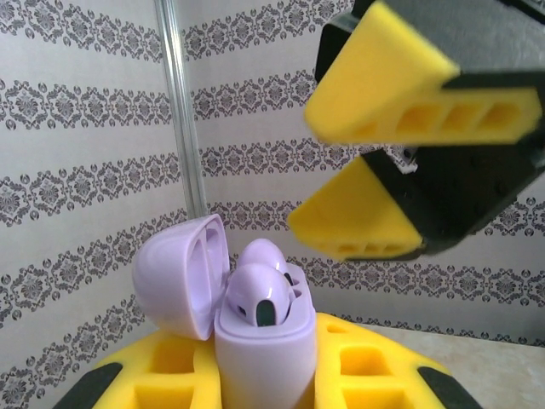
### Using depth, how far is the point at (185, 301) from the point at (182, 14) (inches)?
It's about 32.8 inches.

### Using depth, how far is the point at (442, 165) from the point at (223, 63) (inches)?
It's about 26.2 inches.

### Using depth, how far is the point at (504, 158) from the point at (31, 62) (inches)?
It's about 24.4 inches.

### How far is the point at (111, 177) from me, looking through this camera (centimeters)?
I'd say 63.2 centimeters.

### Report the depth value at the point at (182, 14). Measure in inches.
Roughly 29.2 inches from the viewpoint.

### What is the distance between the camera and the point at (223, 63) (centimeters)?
73.1 centimeters or so.

